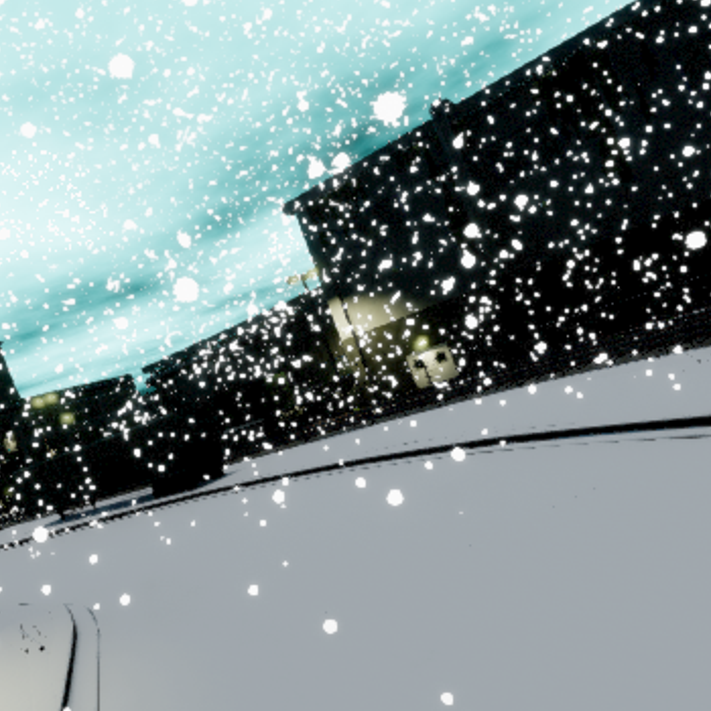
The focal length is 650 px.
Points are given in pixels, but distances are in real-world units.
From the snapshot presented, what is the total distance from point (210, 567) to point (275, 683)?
22.9 ft

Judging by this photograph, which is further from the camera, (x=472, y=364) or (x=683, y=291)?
(x=472, y=364)

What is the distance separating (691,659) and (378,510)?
888 centimetres

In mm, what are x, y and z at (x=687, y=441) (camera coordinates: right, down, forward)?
(5518, 1485, 12260)

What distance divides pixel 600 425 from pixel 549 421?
245 cm

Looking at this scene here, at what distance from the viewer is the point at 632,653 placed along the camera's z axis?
19.8 feet

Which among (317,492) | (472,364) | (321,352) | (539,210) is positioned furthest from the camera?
(321,352)

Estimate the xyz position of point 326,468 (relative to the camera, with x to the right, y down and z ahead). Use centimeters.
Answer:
(-116, 386, 2231)

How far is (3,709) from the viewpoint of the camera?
26.9ft

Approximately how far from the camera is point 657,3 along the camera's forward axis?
35443 mm

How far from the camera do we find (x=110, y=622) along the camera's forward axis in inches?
470

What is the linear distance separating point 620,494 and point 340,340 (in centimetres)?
3959

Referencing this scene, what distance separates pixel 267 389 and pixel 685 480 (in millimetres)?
32942

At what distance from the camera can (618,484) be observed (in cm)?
1101

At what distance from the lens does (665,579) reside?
726 cm

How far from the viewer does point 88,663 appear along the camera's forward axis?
968cm

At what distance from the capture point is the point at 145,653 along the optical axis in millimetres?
9632

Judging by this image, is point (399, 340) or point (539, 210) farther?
point (399, 340)

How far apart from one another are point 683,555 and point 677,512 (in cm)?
142

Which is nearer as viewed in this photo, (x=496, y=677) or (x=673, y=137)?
(x=496, y=677)

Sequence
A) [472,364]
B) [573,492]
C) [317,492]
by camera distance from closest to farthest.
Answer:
[573,492] → [317,492] → [472,364]

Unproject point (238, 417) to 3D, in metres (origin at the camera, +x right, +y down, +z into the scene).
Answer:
(-8.05, 4.18, 42.83)

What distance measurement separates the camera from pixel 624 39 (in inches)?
1465
